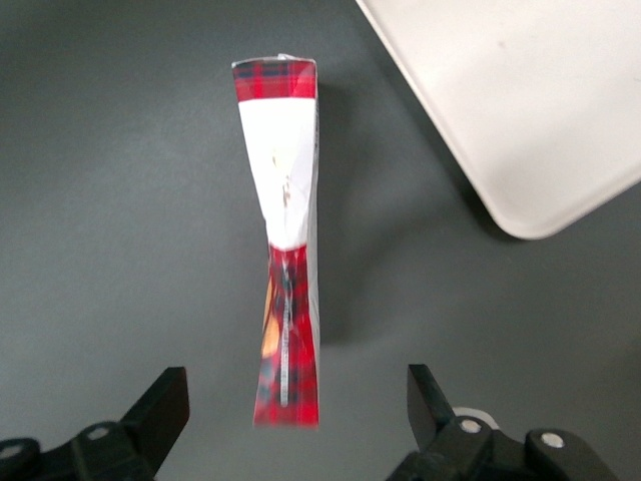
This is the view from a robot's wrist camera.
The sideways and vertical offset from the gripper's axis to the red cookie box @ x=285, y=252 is 7 mm left and 43 mm up.
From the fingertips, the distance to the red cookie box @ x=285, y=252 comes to 60 mm.
